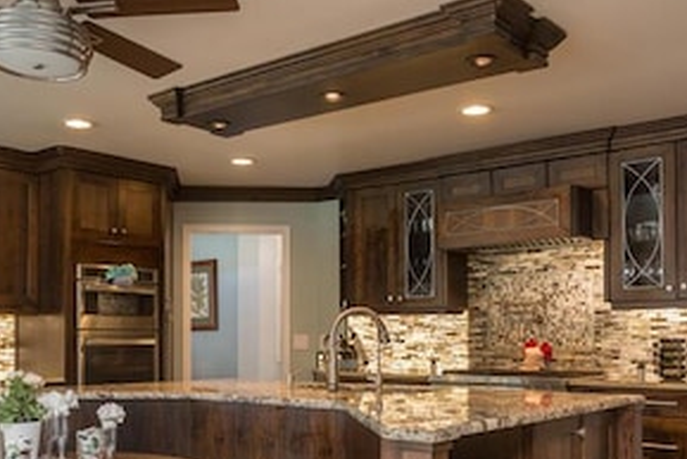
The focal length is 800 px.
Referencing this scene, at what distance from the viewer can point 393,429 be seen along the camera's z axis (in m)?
2.16

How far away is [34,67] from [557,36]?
6.90ft

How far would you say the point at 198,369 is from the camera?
8.33m

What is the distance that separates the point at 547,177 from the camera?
545 centimetres

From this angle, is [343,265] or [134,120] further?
[343,265]

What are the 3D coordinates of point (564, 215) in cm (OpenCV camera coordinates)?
(136, -7, 511)

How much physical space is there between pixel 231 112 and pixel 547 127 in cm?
210

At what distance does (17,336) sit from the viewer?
5546mm

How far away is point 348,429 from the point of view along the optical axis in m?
2.83

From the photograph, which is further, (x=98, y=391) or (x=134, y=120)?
(x=134, y=120)

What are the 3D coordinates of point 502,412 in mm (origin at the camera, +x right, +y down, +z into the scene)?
(503, 585, 2518)

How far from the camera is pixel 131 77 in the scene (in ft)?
13.1

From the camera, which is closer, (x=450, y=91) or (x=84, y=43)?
(x=84, y=43)

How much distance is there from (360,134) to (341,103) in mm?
1327

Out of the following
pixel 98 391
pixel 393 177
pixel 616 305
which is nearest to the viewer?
pixel 98 391

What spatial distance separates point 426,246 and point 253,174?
58.2 inches

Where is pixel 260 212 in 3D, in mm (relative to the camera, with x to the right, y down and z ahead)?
(-717, -127, 6811)

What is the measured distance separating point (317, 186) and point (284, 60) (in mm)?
3135

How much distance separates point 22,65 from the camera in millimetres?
2416

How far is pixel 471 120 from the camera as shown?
4.93 metres

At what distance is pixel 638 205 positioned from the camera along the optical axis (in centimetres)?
515

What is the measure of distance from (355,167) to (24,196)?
2.42 metres

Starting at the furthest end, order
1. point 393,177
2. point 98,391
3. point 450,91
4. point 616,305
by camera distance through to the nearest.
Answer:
point 393,177
point 616,305
point 450,91
point 98,391
